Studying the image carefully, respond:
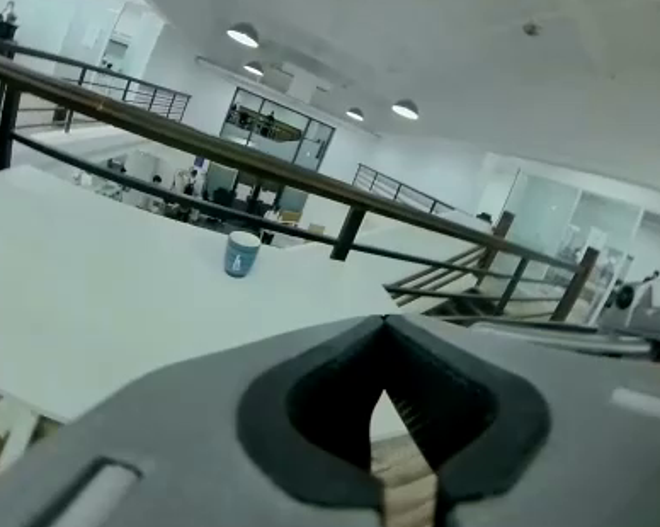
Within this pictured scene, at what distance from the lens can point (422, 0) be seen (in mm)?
2066

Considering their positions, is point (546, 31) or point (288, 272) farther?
point (546, 31)

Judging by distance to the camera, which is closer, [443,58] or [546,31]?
[546,31]

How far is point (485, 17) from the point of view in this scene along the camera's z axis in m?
1.846

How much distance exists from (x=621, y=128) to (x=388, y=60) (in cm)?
430.7

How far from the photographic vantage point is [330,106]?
5.823m

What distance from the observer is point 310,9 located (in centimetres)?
307.8

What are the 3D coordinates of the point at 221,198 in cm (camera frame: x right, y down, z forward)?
(-306.3, -170.4, 699.5)

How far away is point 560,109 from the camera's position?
2454 millimetres

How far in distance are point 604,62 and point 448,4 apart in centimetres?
222.8

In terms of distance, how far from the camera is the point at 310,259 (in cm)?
91.1

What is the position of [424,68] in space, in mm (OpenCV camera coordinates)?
(1620, -3501, 3548)

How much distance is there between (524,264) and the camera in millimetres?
1570

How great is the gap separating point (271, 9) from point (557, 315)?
6.649 metres

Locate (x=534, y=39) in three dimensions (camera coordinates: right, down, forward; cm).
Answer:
(249.7, -269.6, 173.5)

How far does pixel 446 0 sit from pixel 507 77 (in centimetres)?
166.3

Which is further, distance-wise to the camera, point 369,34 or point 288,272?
point 369,34

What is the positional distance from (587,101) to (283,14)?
5.461m

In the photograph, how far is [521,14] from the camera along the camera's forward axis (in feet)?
4.920

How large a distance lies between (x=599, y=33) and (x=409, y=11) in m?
2.582

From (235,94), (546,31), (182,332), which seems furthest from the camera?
(235,94)

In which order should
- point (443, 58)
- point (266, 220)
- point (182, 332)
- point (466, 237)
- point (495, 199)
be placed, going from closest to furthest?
point (182, 332)
point (266, 220)
point (466, 237)
point (443, 58)
point (495, 199)

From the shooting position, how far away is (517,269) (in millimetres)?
1608
